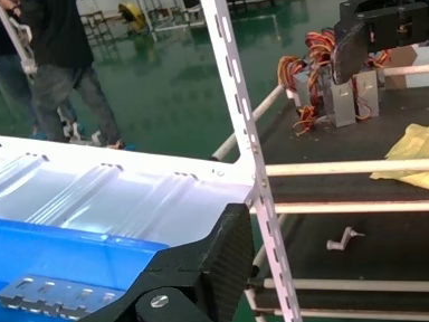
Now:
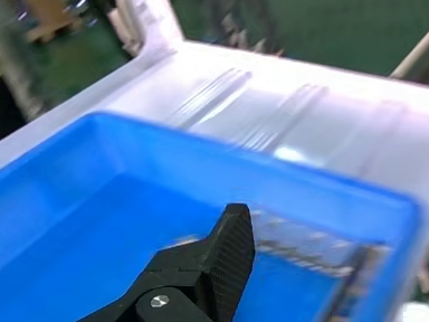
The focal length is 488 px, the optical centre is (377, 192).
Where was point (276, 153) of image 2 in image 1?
[62, 227]
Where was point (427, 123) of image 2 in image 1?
[208, 190]
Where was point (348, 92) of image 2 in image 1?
[140, 169]
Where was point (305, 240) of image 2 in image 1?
[74, 295]
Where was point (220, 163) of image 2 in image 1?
out of view
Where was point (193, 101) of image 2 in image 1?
out of view
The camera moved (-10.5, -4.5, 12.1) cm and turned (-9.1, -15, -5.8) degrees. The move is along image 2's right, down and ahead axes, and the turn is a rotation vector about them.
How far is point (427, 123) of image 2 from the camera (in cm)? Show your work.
Match in image 1: (208, 190)
Lens distortion: small
Corrected for the turn = (208, 190) rotated by (9.1, 15, 5.8) degrees = (345, 103)
Shift in x = 345 − 427 = -82 px
Pixels from centre = 345 − 377 = -32 px
Depth = (focal length × move right − pixels from centre × move ahead) ÷ shift = (488 × (-10.5) − (-32) × 12.1) ÷ (-82) = (-5124 − (-387.2)) ÷ (-82) = -4736.8 ÷ (-82) = 57.8 cm
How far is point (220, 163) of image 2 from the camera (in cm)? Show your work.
Match in image 1: out of view, so can't triangulate
Depth by eye ≈ 44.3 cm
